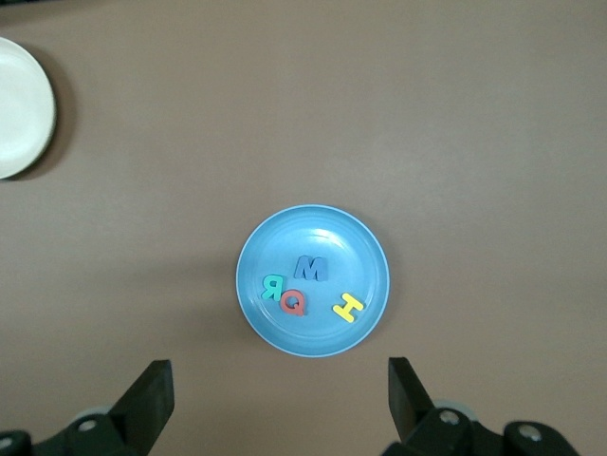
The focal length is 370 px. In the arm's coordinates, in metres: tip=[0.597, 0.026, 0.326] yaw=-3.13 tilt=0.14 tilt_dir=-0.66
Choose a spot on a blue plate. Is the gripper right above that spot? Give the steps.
Blue plate: pixel (313, 275)
Spot straight below the gripper: (322, 268)
Offset right in the picture ≈ -0.013 m
Offset up in the picture ≈ -0.009 m
Picture right, in the arm's axes = (cos(yaw), sin(yaw)) = (cos(-3.13), sin(-3.13)) = (-1.000, -0.012)
Picture up, in the arm's axes = (-sin(yaw), cos(yaw)) = (0.012, -1.000)
Move = offset right × picture right + offset up × picture up = -0.013 × (-1.000, -0.012) + (-0.009) × (0.012, -1.000) = (0.013, 0.009) m
Goal = tip + move = (0.597, 0.026) + (0.013, 0.009) = (0.610, 0.035) m
Length of the move = √(0.013² + 0.009²) = 0.016 m
Lined up (within 0.02 m)? 0.016 < 0.02, so yes
